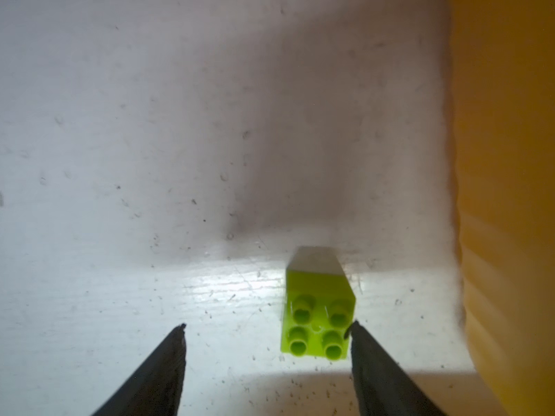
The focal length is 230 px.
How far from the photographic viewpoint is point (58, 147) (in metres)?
0.11

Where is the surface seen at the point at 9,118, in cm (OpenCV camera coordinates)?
(-13.2, -4.1, 11.0)

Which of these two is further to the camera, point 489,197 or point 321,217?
point 321,217

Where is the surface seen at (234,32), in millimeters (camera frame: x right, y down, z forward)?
(-18, -69, 97)

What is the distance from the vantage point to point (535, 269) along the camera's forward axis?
0.223 ft

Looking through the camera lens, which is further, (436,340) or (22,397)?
(22,397)

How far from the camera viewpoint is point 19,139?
0.11 metres

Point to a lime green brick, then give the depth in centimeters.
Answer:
(317, 313), 10.8 centimeters

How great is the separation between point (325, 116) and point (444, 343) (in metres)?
0.13

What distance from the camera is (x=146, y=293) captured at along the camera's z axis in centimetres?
13.2

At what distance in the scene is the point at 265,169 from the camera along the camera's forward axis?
0.365 feet

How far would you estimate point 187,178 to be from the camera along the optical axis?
4.49 inches

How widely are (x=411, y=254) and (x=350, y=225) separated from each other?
0.03 m

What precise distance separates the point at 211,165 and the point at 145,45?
0.06m

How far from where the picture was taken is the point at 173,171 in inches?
4.46

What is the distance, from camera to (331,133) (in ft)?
0.35

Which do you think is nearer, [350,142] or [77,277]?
[350,142]

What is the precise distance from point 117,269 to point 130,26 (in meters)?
0.11
